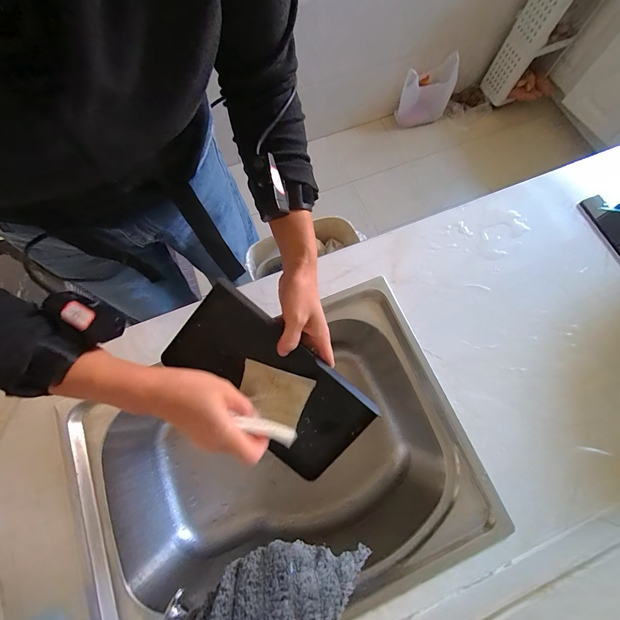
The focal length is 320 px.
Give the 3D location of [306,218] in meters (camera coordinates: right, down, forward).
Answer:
(-0.004, -0.111, 0.382)

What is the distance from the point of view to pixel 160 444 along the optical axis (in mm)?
638

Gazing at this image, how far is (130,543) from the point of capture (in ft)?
1.588

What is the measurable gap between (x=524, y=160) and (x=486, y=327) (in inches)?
54.90

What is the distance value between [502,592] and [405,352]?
1.089ft

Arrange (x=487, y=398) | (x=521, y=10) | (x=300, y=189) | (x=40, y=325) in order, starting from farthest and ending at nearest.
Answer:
1. (x=521, y=10)
2. (x=487, y=398)
3. (x=300, y=189)
4. (x=40, y=325)

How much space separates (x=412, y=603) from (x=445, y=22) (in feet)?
5.835

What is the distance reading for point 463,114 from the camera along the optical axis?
4.903 ft

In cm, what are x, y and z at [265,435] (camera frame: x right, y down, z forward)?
(-4.8, 13.6, 34.4)

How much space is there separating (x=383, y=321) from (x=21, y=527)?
61.0cm

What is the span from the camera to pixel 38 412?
0.488 meters

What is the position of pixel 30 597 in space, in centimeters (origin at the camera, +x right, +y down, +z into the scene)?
(-36.4, 37.4, 41.1)

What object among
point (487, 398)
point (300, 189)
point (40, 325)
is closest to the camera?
point (40, 325)

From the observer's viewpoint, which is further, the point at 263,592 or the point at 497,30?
the point at 497,30

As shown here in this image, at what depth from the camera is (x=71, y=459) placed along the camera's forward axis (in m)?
0.470

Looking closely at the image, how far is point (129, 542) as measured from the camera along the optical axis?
0.481 metres

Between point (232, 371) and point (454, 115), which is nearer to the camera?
point (232, 371)

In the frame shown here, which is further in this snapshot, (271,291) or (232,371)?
(271,291)

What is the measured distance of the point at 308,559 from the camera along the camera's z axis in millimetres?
186

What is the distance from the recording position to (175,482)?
624 millimetres

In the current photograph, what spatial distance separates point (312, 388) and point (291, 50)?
1.232ft

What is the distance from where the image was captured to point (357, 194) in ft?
4.725

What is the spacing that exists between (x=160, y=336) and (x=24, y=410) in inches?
8.75
